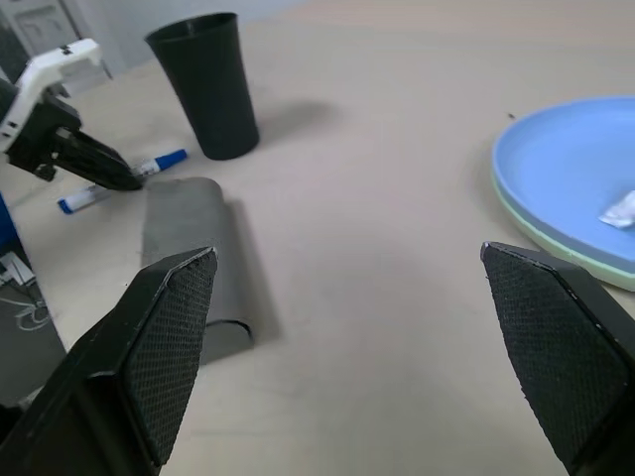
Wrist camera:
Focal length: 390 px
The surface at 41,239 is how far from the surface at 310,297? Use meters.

Around 0.268 meters

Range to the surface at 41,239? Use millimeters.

Around 346 millimeters

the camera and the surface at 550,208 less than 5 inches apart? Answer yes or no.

No

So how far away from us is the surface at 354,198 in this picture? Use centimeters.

Around 29.6 centimeters

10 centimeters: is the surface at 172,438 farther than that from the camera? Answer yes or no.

No

